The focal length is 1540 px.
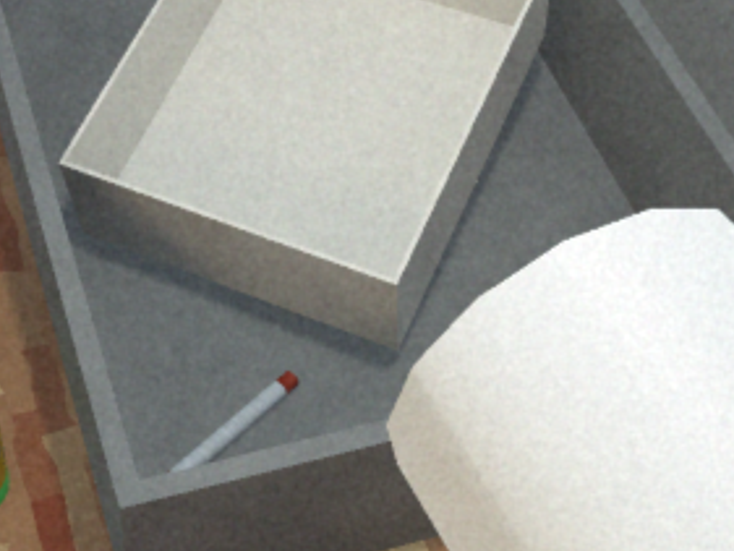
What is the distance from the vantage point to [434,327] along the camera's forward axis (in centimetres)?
96.6

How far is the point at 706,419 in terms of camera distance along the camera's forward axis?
0.338m

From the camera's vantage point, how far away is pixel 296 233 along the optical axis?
3.195 feet

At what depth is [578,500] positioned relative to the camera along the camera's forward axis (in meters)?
0.342

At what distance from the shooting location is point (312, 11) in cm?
106.0

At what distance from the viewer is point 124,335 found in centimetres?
94.4

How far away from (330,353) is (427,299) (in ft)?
0.248

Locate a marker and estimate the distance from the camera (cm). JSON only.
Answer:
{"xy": [239, 421], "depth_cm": 90.0}

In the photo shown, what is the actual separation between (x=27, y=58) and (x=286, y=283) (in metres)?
0.302

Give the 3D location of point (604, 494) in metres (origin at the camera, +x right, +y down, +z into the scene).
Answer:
(0.050, 0.047, 0.338)

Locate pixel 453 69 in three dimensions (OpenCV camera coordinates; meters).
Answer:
(0.057, -0.137, 1.033)

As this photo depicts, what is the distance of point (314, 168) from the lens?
997 millimetres

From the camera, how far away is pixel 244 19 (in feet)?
3.473
